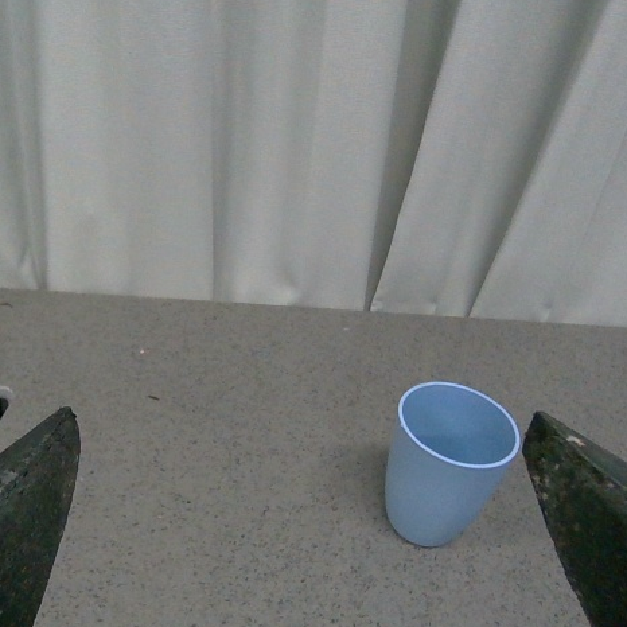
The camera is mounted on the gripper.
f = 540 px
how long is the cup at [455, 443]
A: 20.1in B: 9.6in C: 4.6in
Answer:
C: 4.6in
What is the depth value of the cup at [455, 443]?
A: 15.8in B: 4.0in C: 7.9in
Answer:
A: 15.8in
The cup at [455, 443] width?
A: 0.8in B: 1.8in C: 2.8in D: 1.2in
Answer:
C: 2.8in
